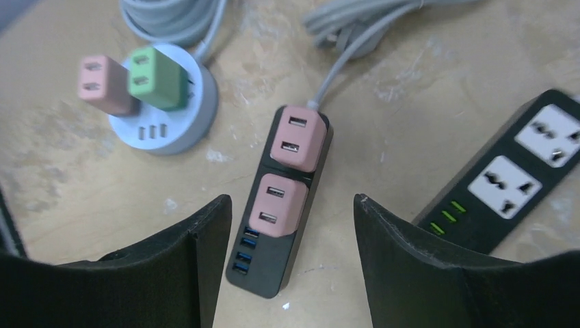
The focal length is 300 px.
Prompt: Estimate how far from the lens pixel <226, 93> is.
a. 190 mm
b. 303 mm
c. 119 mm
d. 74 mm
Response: b

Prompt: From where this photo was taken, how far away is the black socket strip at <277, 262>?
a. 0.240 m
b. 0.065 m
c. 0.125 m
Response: a

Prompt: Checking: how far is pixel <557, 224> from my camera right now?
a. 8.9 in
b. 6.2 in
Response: a

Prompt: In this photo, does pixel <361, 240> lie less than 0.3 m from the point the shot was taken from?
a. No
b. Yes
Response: b

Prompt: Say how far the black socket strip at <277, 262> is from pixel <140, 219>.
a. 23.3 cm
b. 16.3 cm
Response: b

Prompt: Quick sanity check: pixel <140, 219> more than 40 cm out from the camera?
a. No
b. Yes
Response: a

